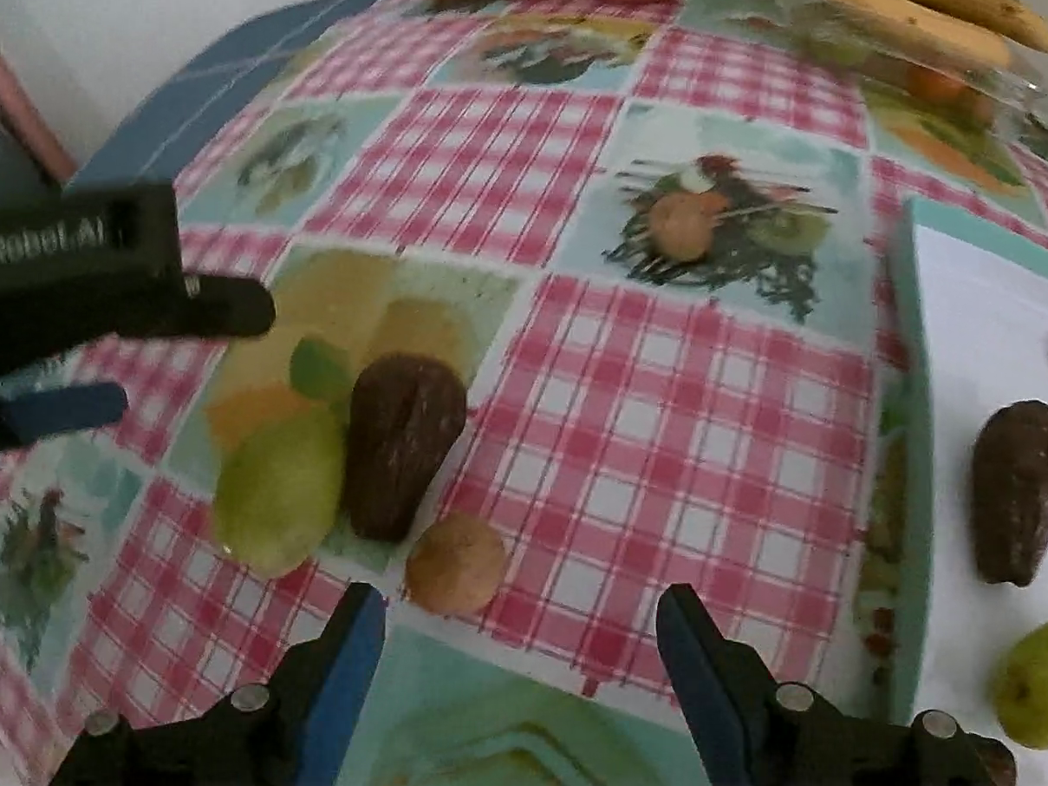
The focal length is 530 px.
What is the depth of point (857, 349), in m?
0.155
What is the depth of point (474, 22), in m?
0.292
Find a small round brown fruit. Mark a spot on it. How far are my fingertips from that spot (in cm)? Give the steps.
Where the fingertips would meet: pixel (520, 603), depth ≈ 12.9 cm
Small round brown fruit: pixel (458, 563), depth ≈ 13.1 cm
Ahead = object depth - fingertip depth = 13.1 - 12.9 = 0.2 cm
Right of the fingertips ≈ -1.6 cm
Down from the fingertips ≈ -1.0 cm
Total distance = √(ahead² + right² + down²) = √(0.2² + (-1.6)² + (-1.0)²) = 1.9 cm
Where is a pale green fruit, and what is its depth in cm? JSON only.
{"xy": [280, 484], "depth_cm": 13.6}
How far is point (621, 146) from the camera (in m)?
0.209
